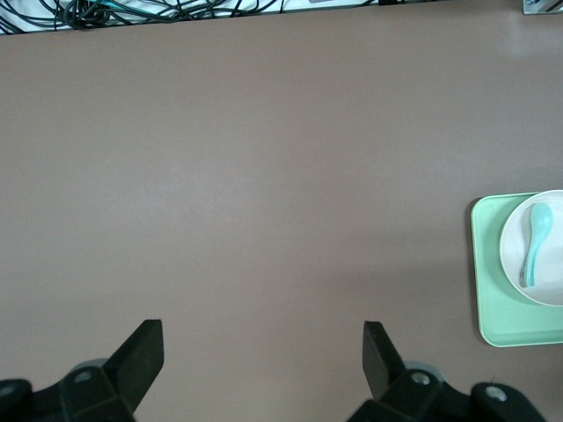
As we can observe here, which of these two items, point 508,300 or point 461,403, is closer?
point 461,403

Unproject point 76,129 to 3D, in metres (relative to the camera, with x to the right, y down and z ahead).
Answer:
(-0.378, -0.155, 0.614)

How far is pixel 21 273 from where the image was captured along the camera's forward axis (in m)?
0.62

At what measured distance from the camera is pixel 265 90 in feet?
1.99

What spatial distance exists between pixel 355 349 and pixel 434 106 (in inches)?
17.83

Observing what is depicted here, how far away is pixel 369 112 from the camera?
1.979ft

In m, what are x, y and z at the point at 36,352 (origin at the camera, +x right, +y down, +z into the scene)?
(-0.451, 0.252, 0.616)

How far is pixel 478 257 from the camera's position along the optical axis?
595mm

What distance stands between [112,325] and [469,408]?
2.126ft

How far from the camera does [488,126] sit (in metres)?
0.60

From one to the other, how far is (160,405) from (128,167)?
43.5cm

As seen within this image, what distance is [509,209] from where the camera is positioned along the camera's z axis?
1.944 ft

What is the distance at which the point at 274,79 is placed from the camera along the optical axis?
1.991 ft

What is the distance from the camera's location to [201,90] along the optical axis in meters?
0.61

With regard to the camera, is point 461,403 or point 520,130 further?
point 520,130

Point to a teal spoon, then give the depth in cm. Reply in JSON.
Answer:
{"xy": [534, 244], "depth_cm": 58.1}

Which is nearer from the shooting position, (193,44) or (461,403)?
(461,403)

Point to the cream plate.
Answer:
(554,289)

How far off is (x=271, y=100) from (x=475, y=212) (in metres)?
0.41
